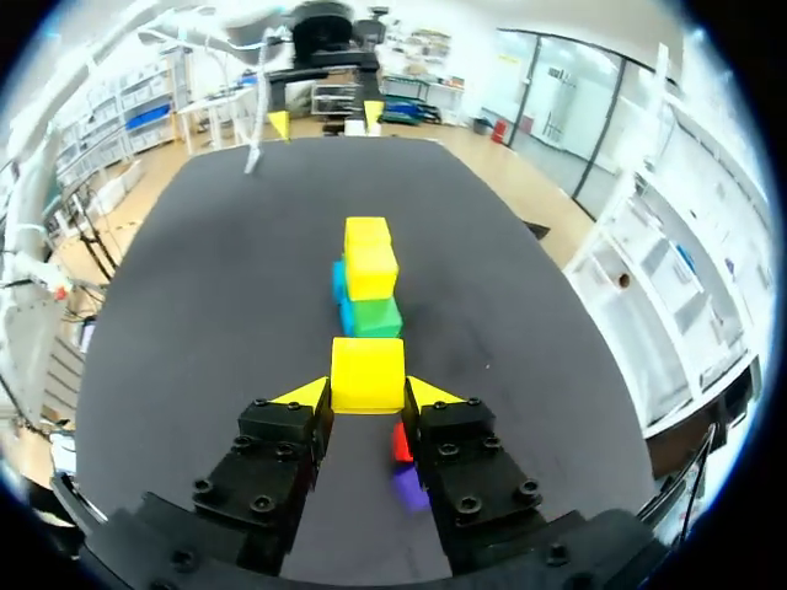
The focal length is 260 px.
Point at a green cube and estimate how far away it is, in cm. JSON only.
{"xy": [378, 320], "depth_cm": 17.9}
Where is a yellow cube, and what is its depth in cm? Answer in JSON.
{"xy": [367, 365], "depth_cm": 10.4}
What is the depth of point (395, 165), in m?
0.48
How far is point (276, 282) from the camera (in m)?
0.26
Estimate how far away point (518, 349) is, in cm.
24.2
